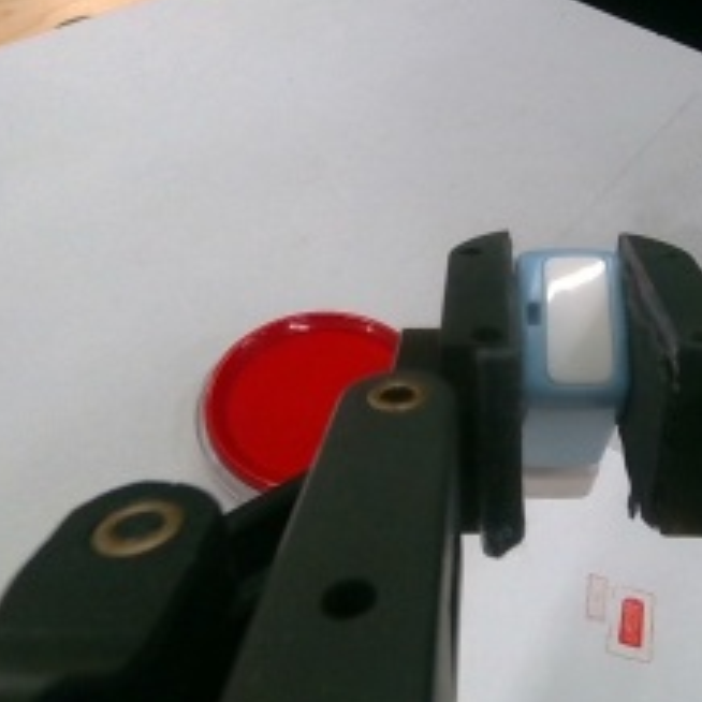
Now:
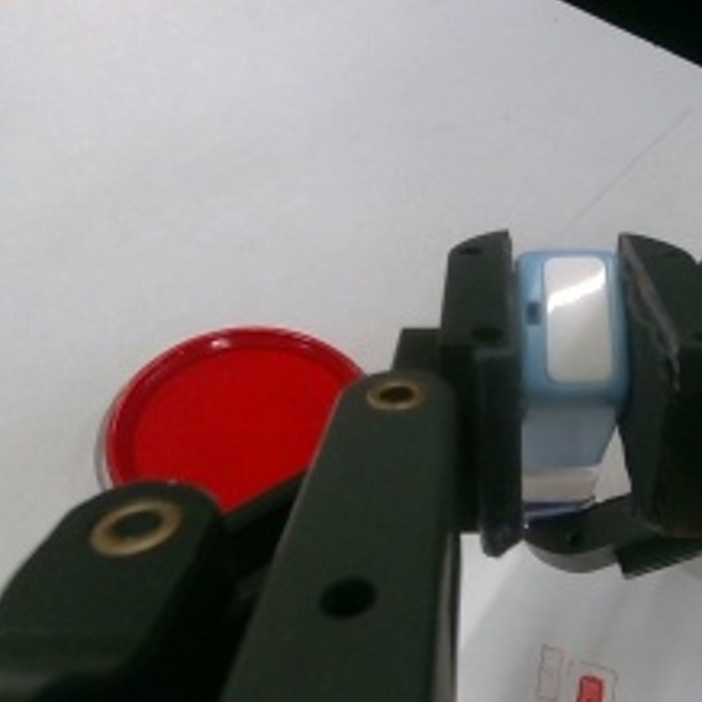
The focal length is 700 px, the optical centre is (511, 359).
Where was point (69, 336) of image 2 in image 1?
[158, 328]
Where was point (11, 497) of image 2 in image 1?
[129, 465]
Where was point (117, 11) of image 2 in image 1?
[160, 31]
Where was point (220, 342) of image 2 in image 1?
[296, 326]
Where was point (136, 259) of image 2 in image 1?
[207, 258]
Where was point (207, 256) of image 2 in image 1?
[268, 252]
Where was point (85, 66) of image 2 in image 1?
[139, 84]
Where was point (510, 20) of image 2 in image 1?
[521, 18]
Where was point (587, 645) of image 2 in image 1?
[629, 573]
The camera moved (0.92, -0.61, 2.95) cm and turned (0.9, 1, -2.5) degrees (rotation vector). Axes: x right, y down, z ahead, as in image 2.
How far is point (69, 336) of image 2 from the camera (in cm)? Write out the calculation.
Match in image 1: (158, 328)
Lens distortion: small
With the camera's turn undone = (158, 328) rotated by (-0.9, -1, 2.5) degrees = (144, 323)
Disparity in x = 144 - 69 = 75 px
Pixels from centre = 144 - 511 = -367 px
Depth = (focal length * move right - pixels from centre * move ahead) / disparity = (700 * 0.92 - (-367) * 2.95) / 75 = (644 - (-1082.65)) / 75 = 1726.65 / 75 = 23.0 cm
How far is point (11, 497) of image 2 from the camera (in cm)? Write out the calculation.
Match in image 1: (129, 465)
Lens distortion: small
With the camera's turn undone = (129, 465) rotated by (-0.9, -1, 2.5) degrees = (108, 460)
Disparity in x = 108 - 11 = 97 px
Pixels from centre = 108 - 511 = -403 px
Depth = (focal length * move right - pixels from centre * move ahead) / disparity = (700 * 0.92 - (-403) * 2.95) / 97 = (644 - (-1188.85)) / 97 = 1832.85 / 97 = 18.9 cm
